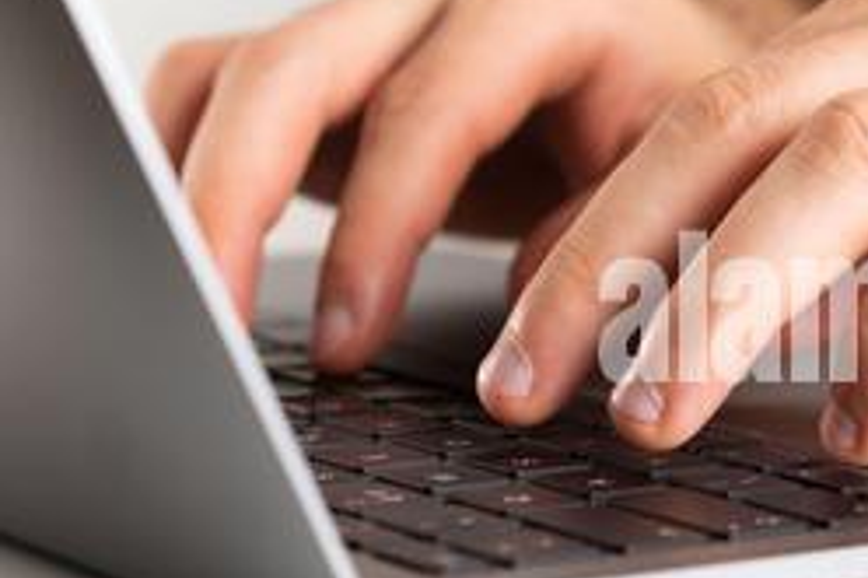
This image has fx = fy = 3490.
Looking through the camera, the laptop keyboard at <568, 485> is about 61.6 centimetres away.
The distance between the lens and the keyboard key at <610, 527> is 58.2 centimetres.
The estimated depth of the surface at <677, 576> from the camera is 56.5 centimetres.
